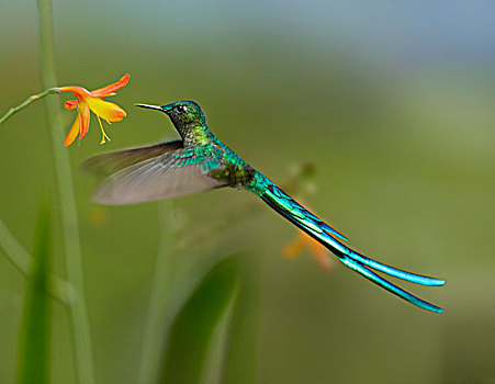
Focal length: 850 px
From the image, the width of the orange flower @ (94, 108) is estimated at 42 mm.
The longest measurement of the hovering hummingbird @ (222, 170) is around 173 mm.
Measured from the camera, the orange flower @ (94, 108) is 393 mm away.
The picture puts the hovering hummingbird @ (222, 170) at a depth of 415 mm.
